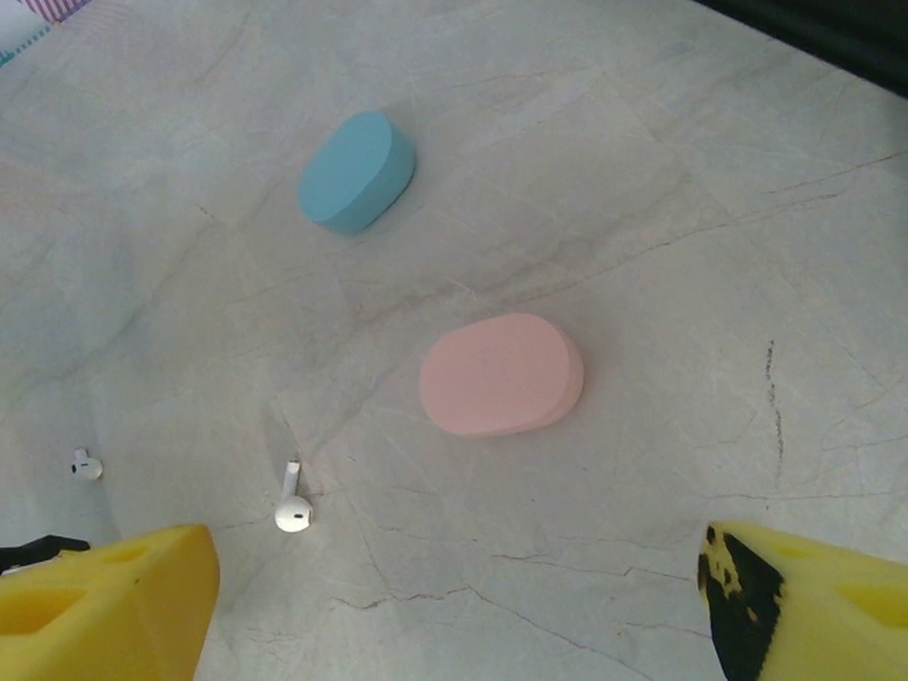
Q1. Quick one: is the pink case at pixel x=500, y=372 leftward of the tool tip?
Options: No | Yes
A1. No

Q2. Say whether the smaller bud is less than 20 centimetres from the pincer tips.
Options: No | Yes
A2. No

Q3. How much should the claw move across and up or down to aim at the teal case at pixel x=356, y=170?
Options: left: 4 centimetres; up: 3 centimetres | right: 4 centimetres; up: 3 centimetres | left: 4 centimetres; down: 3 centimetres | right: 4 centimetres; down: 3 centimetres
A3. left: 4 centimetres; up: 3 centimetres

Q4. Please estimate how far the teal case at pixel x=356, y=170 lies ahead of the gripper tips along its pointing axis.
Options: 7 centimetres | 19 centimetres | 11 centimetres | 32 centimetres
A4. 19 centimetres

